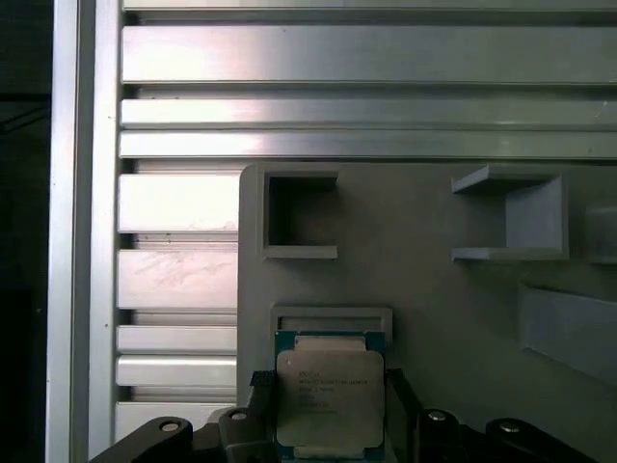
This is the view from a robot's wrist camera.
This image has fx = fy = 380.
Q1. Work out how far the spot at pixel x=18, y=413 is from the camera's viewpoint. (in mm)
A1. Approx. 1010mm

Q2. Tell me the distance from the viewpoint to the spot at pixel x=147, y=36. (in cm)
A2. Approx. 20.4cm

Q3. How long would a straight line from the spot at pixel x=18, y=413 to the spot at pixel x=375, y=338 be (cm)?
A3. Approx. 124.4cm

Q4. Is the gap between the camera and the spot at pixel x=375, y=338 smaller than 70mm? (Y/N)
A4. N

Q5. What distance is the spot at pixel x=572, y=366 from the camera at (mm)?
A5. Approx. 156mm

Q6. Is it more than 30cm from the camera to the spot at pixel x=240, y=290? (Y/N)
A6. N

